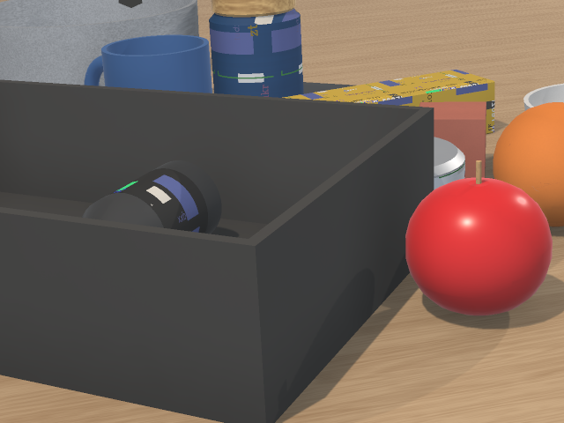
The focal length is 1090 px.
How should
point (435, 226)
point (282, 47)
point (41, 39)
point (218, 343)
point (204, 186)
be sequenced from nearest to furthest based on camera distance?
1. point (218, 343)
2. point (435, 226)
3. point (204, 186)
4. point (41, 39)
5. point (282, 47)

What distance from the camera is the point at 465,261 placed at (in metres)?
0.46

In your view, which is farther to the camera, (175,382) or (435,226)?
(435,226)

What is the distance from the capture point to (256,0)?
2.510ft

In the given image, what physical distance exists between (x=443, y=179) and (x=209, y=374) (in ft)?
0.75

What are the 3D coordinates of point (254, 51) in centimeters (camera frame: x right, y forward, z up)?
(-2.0, 77.4, 11.3)

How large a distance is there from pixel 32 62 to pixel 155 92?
15.6cm

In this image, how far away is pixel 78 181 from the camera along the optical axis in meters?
0.66

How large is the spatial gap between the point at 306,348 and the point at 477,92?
1.217 feet

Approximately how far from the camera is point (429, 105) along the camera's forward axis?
2.266ft

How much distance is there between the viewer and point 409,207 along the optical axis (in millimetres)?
534

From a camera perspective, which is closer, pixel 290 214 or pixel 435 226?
pixel 290 214

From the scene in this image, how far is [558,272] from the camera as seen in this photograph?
0.54 metres

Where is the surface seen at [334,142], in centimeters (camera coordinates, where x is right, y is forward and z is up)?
(2.8, 57.8, 3.7)

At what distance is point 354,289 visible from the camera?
1.568 feet

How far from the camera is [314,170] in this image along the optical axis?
1.931ft

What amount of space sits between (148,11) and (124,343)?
49.8 centimetres
